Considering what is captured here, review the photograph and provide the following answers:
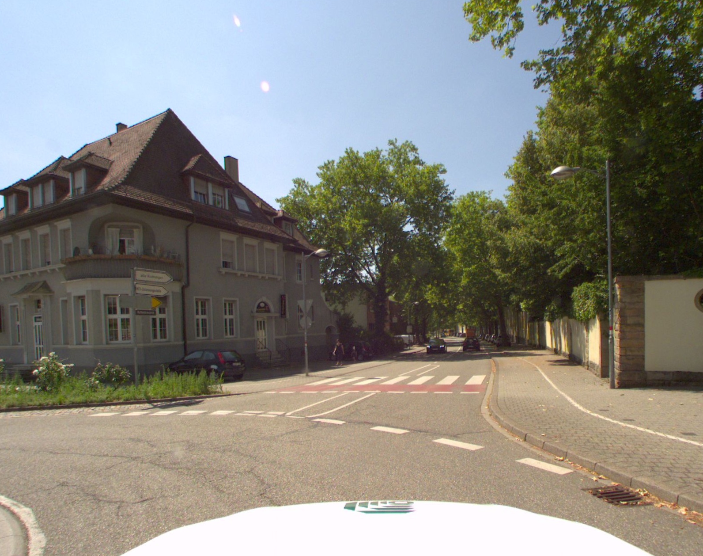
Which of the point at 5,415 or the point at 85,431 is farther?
the point at 5,415

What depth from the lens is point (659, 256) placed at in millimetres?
11779

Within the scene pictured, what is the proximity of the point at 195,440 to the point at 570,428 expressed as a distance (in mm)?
5932

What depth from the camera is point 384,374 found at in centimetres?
1850

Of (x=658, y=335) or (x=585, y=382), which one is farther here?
(x=585, y=382)

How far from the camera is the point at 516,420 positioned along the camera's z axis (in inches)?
264

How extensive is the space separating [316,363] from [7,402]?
66.7ft

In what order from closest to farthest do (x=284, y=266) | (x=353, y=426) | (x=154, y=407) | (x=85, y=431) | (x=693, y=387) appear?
(x=353, y=426) < (x=85, y=431) < (x=693, y=387) < (x=154, y=407) < (x=284, y=266)

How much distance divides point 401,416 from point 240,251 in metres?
20.4

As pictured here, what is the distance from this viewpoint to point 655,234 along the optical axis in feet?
38.9

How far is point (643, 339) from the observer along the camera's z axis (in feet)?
33.8

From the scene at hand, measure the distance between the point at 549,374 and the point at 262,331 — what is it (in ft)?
65.9

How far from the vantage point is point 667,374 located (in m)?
10.1

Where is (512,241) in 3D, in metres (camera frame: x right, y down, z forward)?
(7.15, -1.54, 18.89)

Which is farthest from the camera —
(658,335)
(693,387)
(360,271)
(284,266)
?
(360,271)

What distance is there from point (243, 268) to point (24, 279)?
11.4 metres

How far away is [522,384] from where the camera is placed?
12390mm

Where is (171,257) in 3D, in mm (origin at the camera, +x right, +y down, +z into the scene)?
(-8991, -941, 22518)

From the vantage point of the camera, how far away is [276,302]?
2887 cm

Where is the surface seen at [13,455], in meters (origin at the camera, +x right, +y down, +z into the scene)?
(-5.15, 2.69, 6.52)

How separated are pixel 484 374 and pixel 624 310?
6707 mm

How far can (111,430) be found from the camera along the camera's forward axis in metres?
8.31

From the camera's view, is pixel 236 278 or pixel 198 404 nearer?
pixel 198 404
